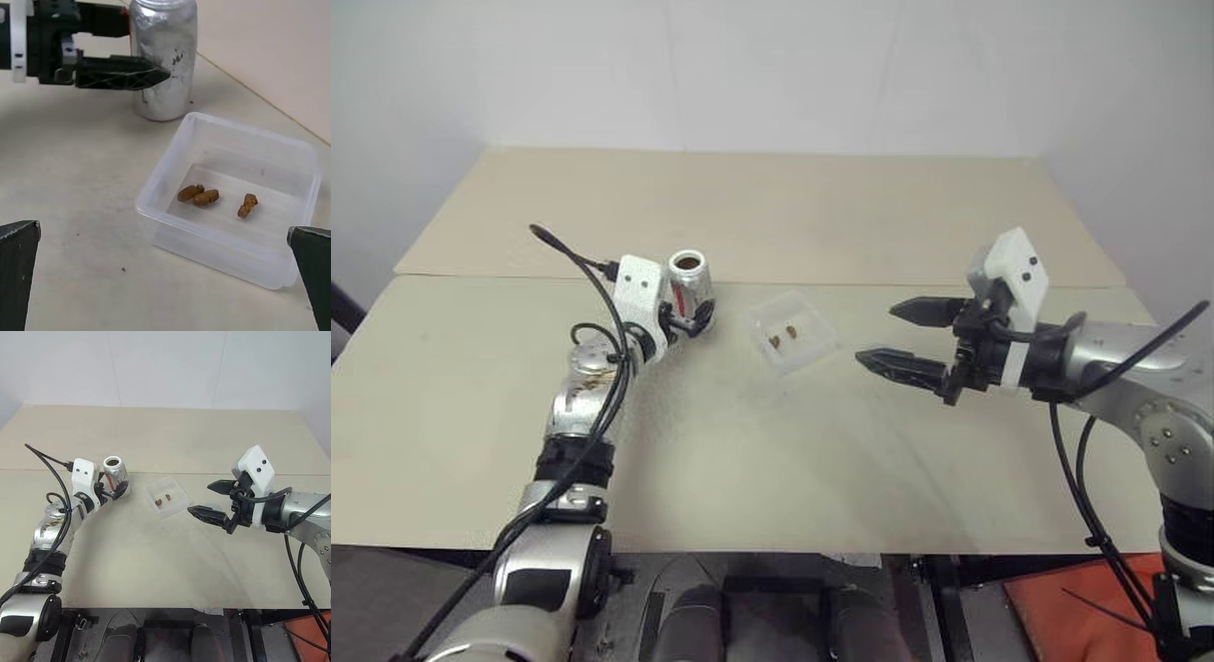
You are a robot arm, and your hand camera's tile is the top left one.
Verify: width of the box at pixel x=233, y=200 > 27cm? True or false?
False.
